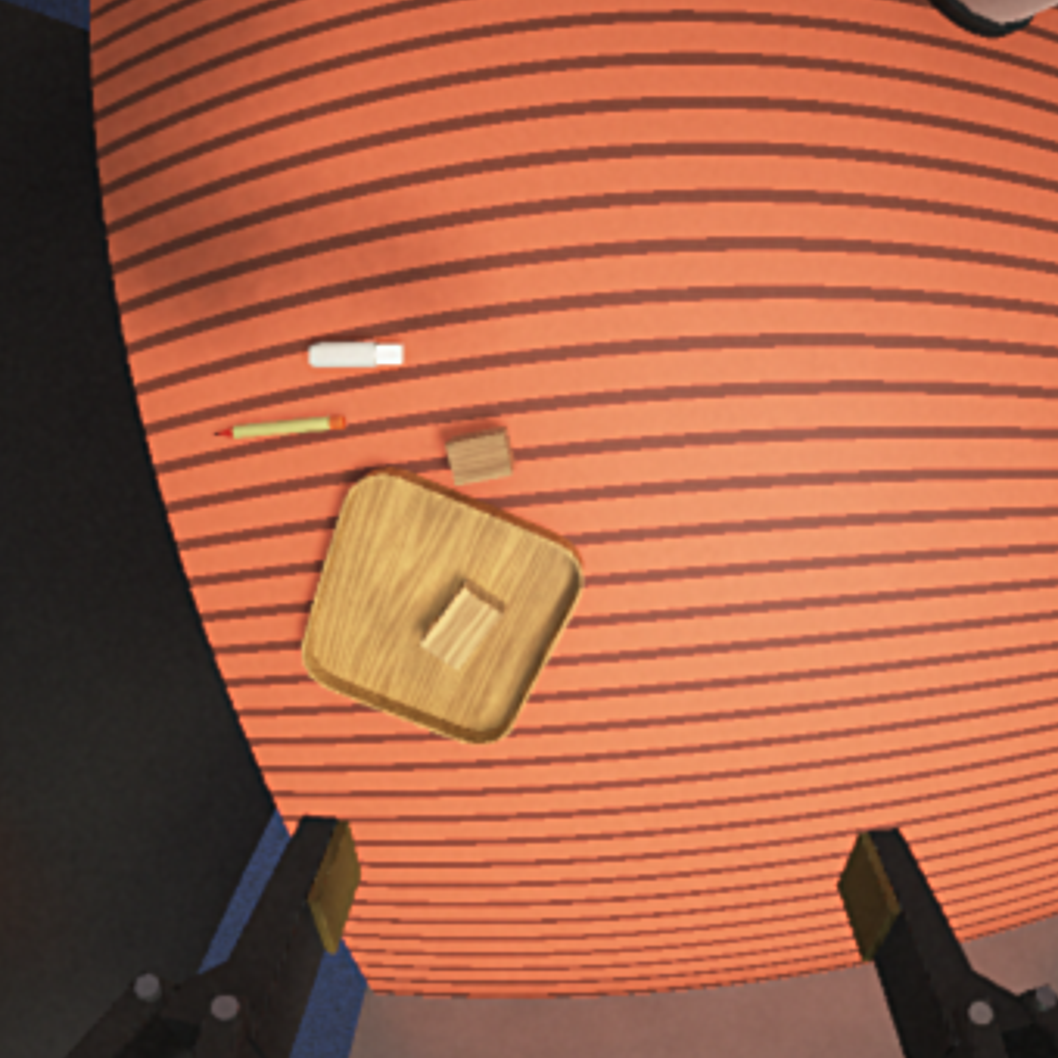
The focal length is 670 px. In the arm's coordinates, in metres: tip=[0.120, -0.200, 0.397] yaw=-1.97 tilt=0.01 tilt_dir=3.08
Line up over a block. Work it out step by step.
Block: pixel (480, 455)
Going straight down, the gripper lands at: (586, 469)
Offset right in the image ≈ -0.062 m
Offset up in the image ≈ 0.012 m
Image right, in the arm's axes = (cos(yaw), sin(yaw)) = (cos(-1.97), sin(-1.97)) = (-0.389, -0.921)
Image up, in the arm's axes = (-sin(yaw), cos(yaw)) = (0.921, -0.389)
Move = offset right × image right + offset up × image up = -0.062 × (-0.389, -0.921) + 0.012 × (0.921, -0.389) = (0.035, 0.052) m
Target = tip + move = (0.120, -0.200) + (0.035, 0.052) = (0.155, -0.148) m
Length of the move = √(0.035² + 0.052²) = 0.063 m
Already lined up (within 0.02 m)? 0.063 ≥ 0.02, so no
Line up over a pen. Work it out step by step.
Pen: pixel (284, 427)
Going straight down, the gripper lands at: (586, 469)
Offset right in the image ≈ -0.189 m
Offset up in the image ≈ 0.029 m
Image right, in the arm's axes = (cos(yaw), sin(yaw)) = (cos(-1.97), sin(-1.97)) = (-0.389, -0.921)
Image up, in the arm's axes = (-sin(yaw), cos(yaw)) = (0.921, -0.389)
Move = offset right × image right + offset up × image up = -0.189 × (-0.389, -0.921) + 0.029 × (0.921, -0.389) = (0.100, 0.163) m
Target = tip + move = (0.120, -0.200) + (0.100, 0.163) = (0.220, -0.037) m
Length of the move = √(0.100² + 0.163²) = 0.191 m
Already lined up (within 0.02 m)? 0.191 ≥ 0.02, so no
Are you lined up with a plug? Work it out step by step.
Plug: pixel (353, 356)
Going straight down, the gripper lands at: (586, 469)
Offset right in the image ≈ -0.138 m
Offset up in the image ≈ 0.072 m
Image right, in the arm's axes = (cos(yaw), sin(yaw)) = (cos(-1.97), sin(-1.97)) = (-0.389, -0.921)
Image up, in the arm's axes = (-sin(yaw), cos(yaw)) = (0.921, -0.389)
Move = offset right × image right + offset up × image up = -0.138 × (-0.389, -0.921) + 0.072 × (0.921, -0.389) = (0.120, 0.099) m
Target = tip + move = (0.120, -0.200) + (0.120, 0.099) = (0.240, -0.101) m
Length of the move = √(0.120² + 0.099²) = 0.156 m
Lined up (within 0.02 m)? 0.156 ≥ 0.02, so no
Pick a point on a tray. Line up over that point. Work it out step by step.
Tray: pixel (409, 586)
Going straight down, the gripper lands at: (586, 469)
Offset right in the image ≈ -0.114 m
Offset up in the image ≈ -0.082 m
Image right, in the arm's axes = (cos(yaw), sin(yaw)) = (cos(-1.97), sin(-1.97)) = (-0.389, -0.921)
Image up, in the arm's axes = (-sin(yaw), cos(yaw)) = (0.921, -0.389)
Move = offset right × image right + offset up × image up = -0.114 × (-0.389, -0.921) + (-0.082) × (0.921, -0.389) = (-0.031, 0.137) m
Target = tip + move = (0.120, -0.200) + (-0.031, 0.137) = (0.089, -0.063) m
Length of the move = √((-0.031)² + 0.137²) = 0.140 m
Already lined up (within 0.02 m)? 0.140 ≥ 0.02, so no
